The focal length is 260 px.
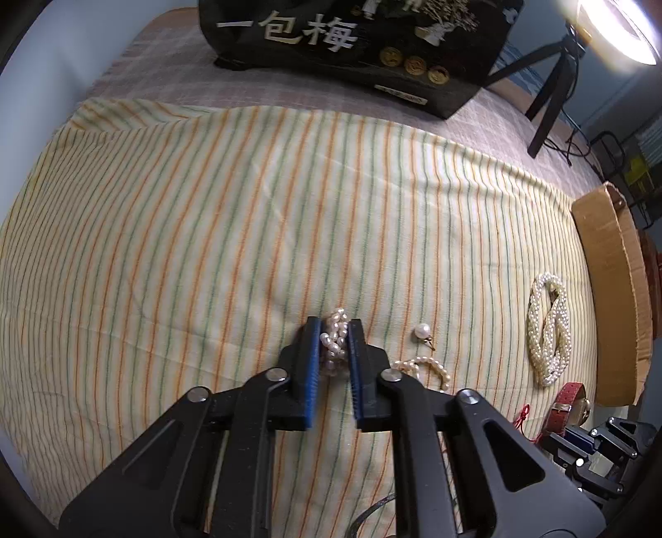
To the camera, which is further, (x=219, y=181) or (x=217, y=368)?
(x=219, y=181)

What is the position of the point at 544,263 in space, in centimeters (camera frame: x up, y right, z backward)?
(-0.2, 18.7, -16.6)

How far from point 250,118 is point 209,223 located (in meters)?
0.076

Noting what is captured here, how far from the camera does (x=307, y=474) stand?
0.315 ft

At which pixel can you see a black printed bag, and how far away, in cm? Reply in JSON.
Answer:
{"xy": [352, 45], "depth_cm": 14.1}

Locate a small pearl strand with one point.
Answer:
[334,337]

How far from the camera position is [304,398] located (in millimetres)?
69

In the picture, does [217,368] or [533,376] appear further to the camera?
[533,376]

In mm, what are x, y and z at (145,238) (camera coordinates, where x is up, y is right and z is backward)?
(13, -101, -112)

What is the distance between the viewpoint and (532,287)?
156mm

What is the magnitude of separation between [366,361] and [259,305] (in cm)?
5.8

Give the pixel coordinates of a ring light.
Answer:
(612, 29)

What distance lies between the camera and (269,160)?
13.9 cm

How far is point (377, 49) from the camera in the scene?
0.141 m

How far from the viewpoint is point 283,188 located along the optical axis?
0.136m

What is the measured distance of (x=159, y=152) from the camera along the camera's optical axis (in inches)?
4.96

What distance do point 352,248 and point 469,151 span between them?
138 millimetres

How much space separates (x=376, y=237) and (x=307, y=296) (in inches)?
1.96

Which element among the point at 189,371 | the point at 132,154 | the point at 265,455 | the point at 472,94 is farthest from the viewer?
the point at 472,94

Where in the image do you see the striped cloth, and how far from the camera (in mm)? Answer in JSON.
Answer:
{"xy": [206, 215], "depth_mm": 123}

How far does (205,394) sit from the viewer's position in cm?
6.3

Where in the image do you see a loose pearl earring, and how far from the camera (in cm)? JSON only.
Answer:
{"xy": [422, 331], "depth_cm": 12.8}
